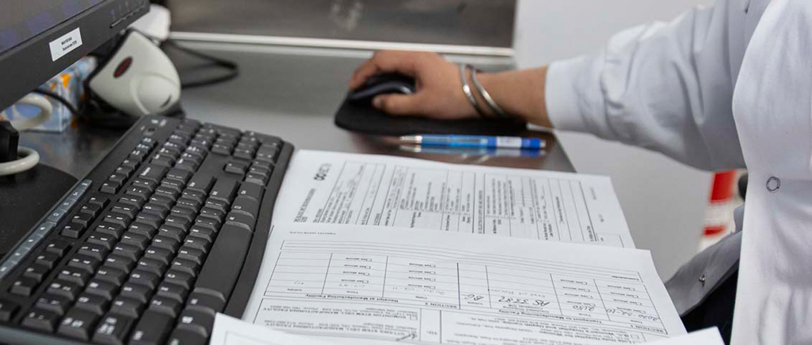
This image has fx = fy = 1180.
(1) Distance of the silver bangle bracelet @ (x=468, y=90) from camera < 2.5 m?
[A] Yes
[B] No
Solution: A
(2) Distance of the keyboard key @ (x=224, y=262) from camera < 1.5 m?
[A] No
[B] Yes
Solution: B
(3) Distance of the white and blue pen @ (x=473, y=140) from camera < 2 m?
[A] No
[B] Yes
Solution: B
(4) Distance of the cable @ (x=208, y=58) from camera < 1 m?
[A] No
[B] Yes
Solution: A
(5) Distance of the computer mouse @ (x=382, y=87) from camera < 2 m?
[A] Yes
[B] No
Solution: A
